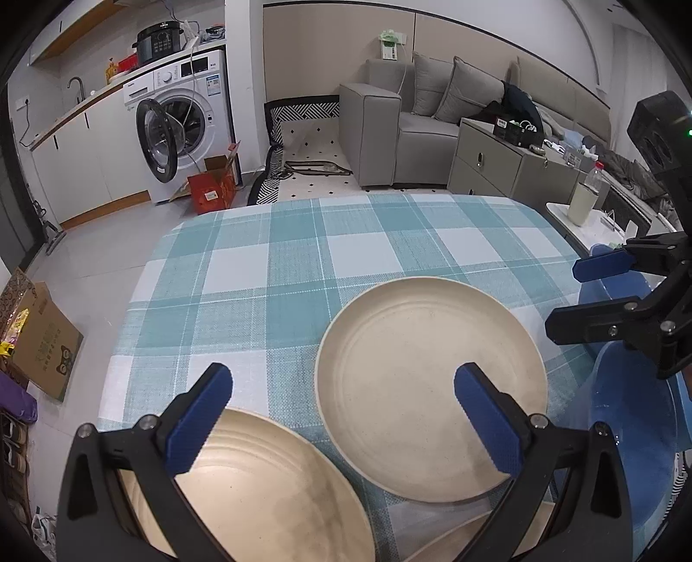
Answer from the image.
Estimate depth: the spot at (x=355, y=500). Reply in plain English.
Around 12.0 centimeters.

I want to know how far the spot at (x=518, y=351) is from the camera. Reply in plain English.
It's roughly 20.4 centimeters from the lens.

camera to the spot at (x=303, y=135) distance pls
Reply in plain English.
I'd say 172.4 centimeters.

